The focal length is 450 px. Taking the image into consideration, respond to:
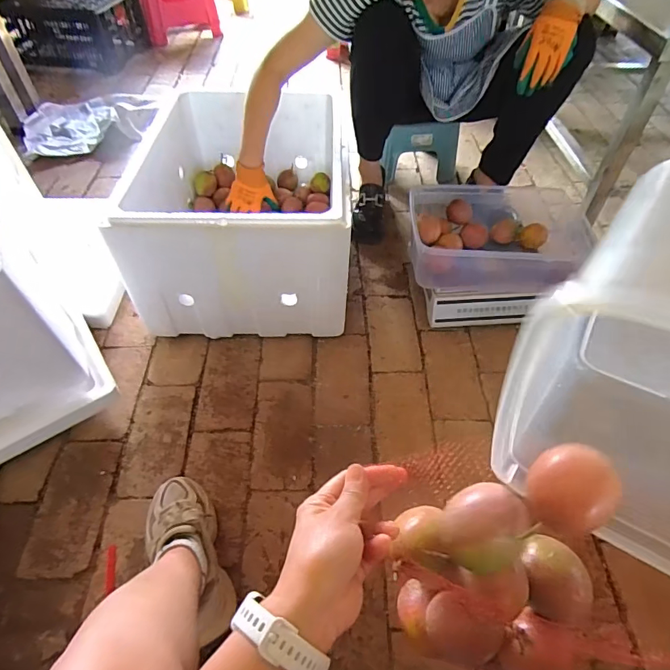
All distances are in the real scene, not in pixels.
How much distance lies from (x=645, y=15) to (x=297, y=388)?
1.34 m

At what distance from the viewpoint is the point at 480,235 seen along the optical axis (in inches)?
41.72

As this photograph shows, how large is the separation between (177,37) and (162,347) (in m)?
1.82

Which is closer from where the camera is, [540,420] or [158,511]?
[540,420]

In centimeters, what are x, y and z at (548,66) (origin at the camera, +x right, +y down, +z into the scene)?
(42.4, -53.2, 88.9)

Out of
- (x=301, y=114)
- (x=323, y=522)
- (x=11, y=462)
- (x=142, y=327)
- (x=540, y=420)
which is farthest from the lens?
(x=301, y=114)

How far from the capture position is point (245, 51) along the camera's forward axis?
6.614ft

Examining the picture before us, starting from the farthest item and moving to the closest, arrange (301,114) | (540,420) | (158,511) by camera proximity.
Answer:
1. (301,114)
2. (158,511)
3. (540,420)

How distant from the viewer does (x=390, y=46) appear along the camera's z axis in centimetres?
96.2

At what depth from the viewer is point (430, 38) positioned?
3.114ft

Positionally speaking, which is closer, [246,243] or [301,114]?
[246,243]

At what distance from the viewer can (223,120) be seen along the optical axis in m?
1.19

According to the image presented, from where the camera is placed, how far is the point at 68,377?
83.1 centimetres

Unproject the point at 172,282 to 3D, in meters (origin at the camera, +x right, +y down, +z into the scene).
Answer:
(-0.325, -0.105, 0.898)

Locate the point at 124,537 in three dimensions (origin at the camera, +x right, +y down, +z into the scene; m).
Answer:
(-0.355, 0.340, 0.753)

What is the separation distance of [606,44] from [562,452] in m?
2.55

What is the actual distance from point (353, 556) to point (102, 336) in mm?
904

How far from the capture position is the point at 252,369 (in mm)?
965

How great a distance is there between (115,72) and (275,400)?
1.80 m

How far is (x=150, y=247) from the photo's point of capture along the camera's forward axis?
0.82 meters

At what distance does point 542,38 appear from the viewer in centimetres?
86.8

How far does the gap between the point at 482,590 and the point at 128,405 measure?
30.37 inches

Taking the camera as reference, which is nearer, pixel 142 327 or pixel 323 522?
pixel 323 522
